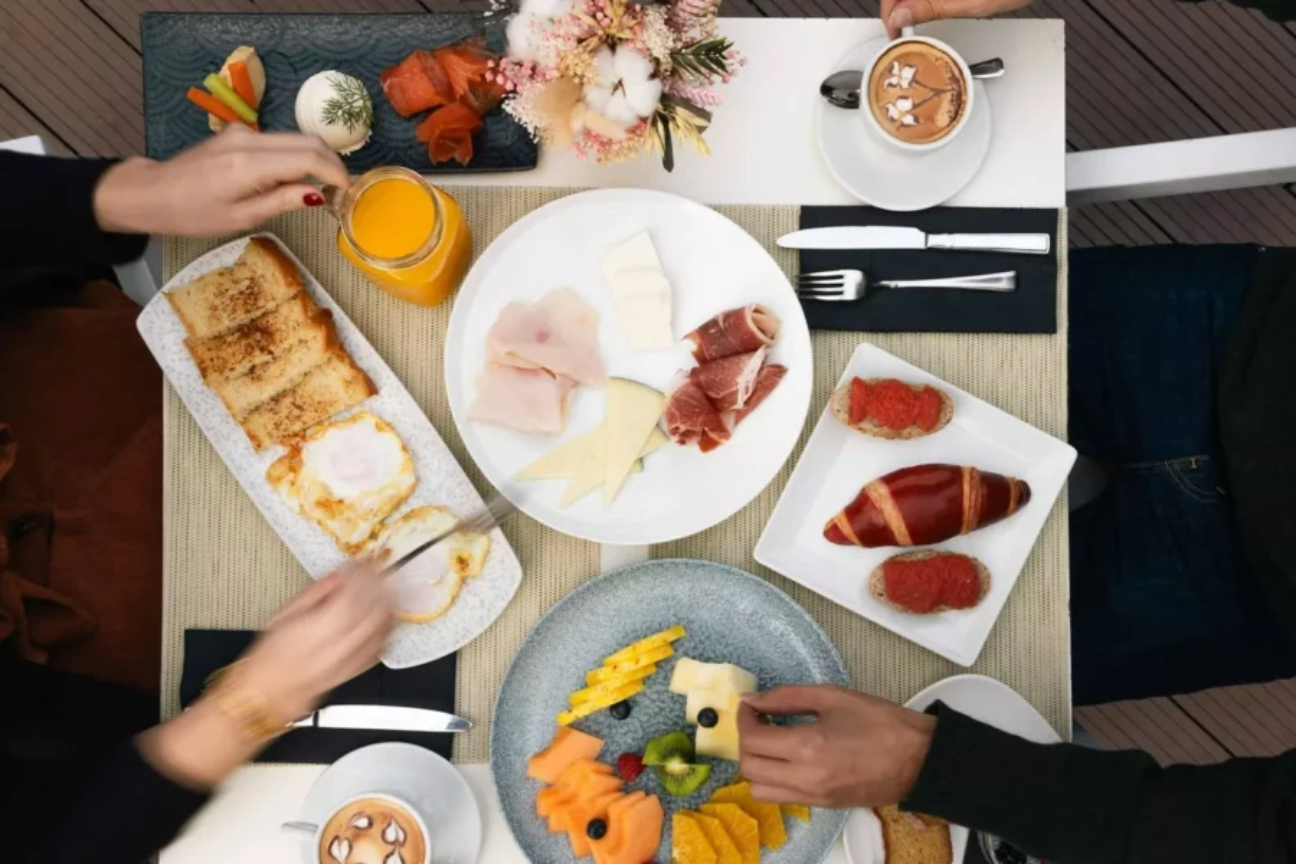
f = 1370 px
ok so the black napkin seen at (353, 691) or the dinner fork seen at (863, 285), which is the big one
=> The black napkin.
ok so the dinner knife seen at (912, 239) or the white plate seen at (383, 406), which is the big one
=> The white plate.
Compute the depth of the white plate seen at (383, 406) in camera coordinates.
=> Approximately 113.1 cm.
